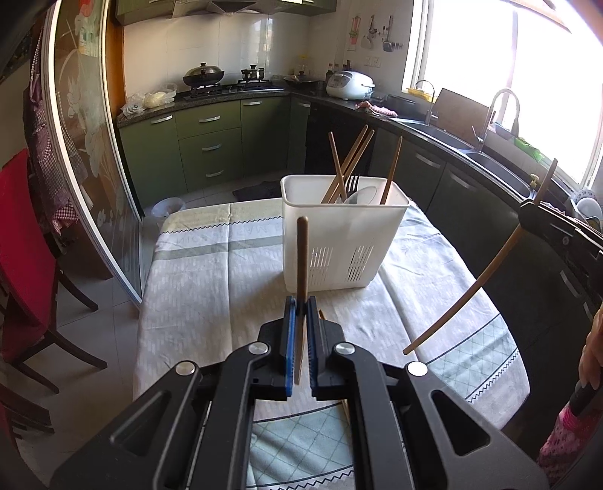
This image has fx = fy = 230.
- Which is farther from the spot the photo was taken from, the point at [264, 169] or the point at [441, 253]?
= point at [264, 169]
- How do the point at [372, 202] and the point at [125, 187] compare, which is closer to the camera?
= point at [372, 202]
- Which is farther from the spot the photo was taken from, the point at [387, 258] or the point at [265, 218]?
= point at [265, 218]
